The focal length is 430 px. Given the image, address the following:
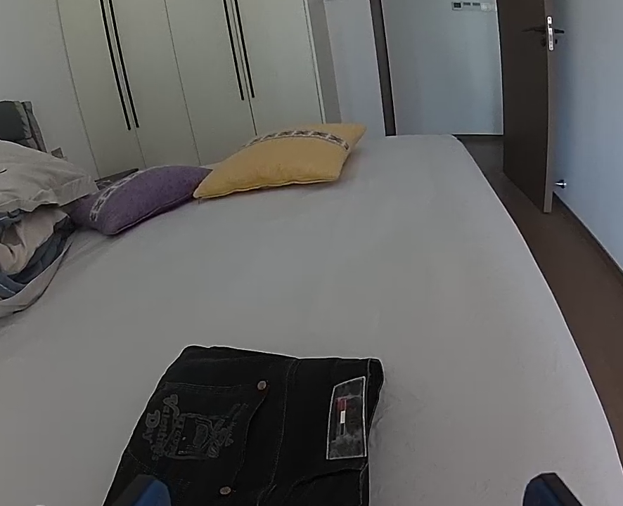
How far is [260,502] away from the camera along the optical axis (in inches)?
16.63

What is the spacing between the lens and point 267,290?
0.89m

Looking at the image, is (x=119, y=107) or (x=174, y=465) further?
(x=119, y=107)

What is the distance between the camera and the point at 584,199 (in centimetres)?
223.7

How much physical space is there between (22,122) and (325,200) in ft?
6.37

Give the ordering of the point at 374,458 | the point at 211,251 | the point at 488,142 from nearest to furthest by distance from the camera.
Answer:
the point at 374,458 → the point at 211,251 → the point at 488,142

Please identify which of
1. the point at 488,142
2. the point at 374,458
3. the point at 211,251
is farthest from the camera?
the point at 488,142

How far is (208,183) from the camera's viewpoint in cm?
145.9

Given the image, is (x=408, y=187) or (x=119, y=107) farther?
(x=119, y=107)

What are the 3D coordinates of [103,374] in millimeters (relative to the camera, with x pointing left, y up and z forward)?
(399, -209, 730)

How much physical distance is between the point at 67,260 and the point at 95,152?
1.89 metres

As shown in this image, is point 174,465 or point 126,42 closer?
point 174,465

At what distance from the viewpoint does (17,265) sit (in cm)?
107.2

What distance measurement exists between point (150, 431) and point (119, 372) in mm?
227

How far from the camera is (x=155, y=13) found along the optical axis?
8.142 feet

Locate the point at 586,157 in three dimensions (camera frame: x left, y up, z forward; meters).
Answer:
(-1.560, 0.649, 2.123)

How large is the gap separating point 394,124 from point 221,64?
1472mm

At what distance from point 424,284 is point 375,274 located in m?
0.10

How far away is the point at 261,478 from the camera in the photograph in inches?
18.68

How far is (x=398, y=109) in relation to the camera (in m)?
3.67

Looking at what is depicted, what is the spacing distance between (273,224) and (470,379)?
0.73 meters

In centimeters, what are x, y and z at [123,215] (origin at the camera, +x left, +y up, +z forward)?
(62.9, 15.2, 136.4)

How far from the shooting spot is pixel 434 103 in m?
3.66
